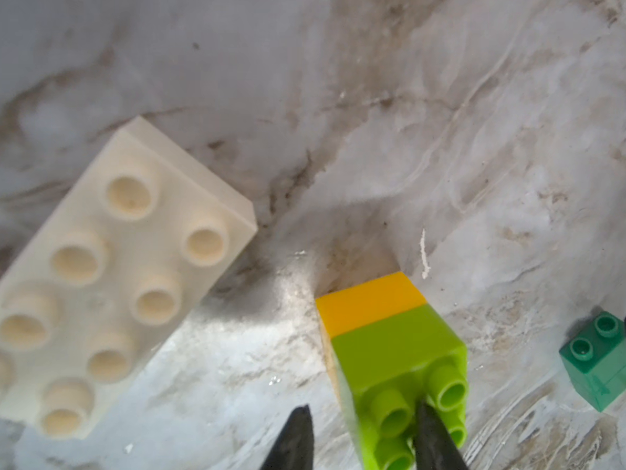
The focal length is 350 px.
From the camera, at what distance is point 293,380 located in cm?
12.7

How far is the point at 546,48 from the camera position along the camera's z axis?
10.1 cm

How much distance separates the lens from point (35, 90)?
0.08 metres

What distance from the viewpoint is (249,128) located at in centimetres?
9.3

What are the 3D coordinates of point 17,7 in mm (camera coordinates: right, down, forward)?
(-56, -41, 76)

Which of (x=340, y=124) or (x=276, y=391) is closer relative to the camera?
(x=340, y=124)

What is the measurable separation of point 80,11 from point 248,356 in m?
0.09

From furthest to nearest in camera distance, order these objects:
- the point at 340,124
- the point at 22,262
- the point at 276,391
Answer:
the point at 276,391
the point at 340,124
the point at 22,262

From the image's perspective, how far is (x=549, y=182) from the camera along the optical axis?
0.396 ft

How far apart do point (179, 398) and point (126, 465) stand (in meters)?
0.03

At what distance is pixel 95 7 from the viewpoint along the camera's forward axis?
0.08 meters

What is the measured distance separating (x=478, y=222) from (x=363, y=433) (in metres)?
0.08

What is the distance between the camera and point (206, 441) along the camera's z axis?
12.8 cm

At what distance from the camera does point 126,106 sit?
0.09 m

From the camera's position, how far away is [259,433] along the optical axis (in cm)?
13.2

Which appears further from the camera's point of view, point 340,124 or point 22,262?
point 340,124

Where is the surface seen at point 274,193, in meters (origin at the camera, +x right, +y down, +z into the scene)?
(-0.010, -0.011, 0.101)

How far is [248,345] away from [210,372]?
0.045ft

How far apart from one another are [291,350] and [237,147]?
0.07 metres

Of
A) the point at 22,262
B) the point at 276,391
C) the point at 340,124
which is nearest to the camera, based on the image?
the point at 22,262

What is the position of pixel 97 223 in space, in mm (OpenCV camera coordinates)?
(-40, -2, 75)

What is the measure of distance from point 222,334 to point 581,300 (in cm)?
15.8

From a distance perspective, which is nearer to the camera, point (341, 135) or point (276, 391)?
point (341, 135)
